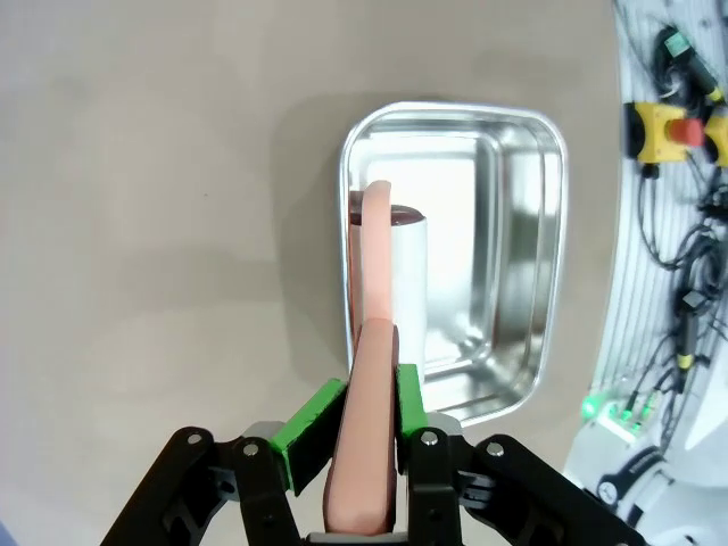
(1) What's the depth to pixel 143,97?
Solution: 0.188 metres
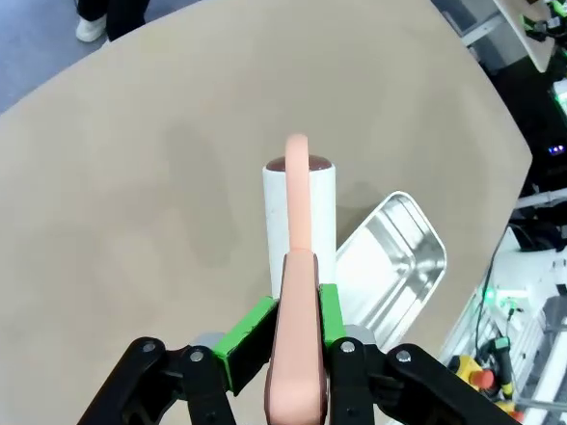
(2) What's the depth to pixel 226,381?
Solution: 0.104 metres
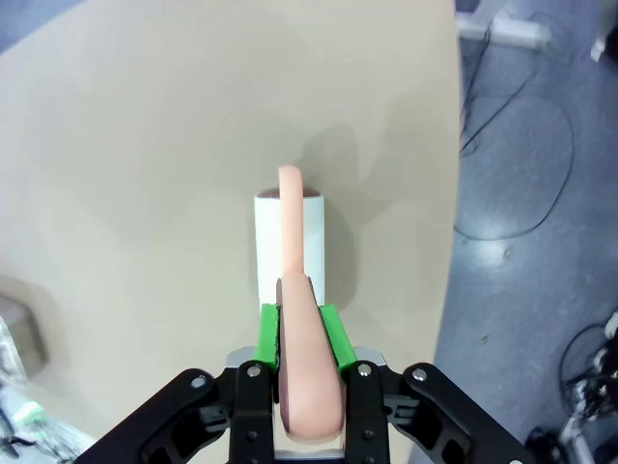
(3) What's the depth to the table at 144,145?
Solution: 0.274 metres
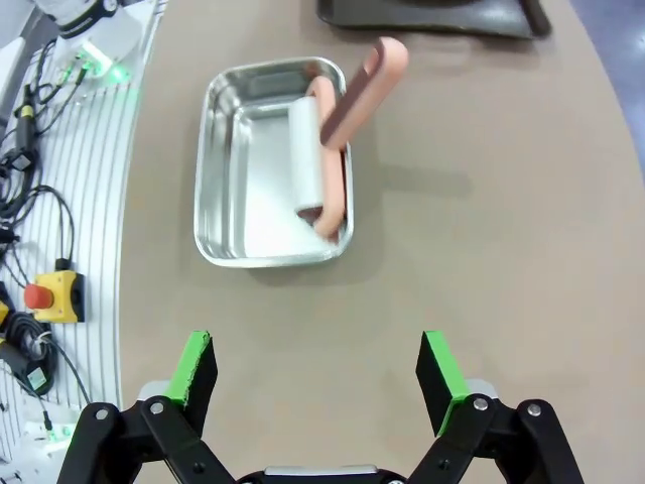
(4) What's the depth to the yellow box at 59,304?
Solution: 0.443 metres
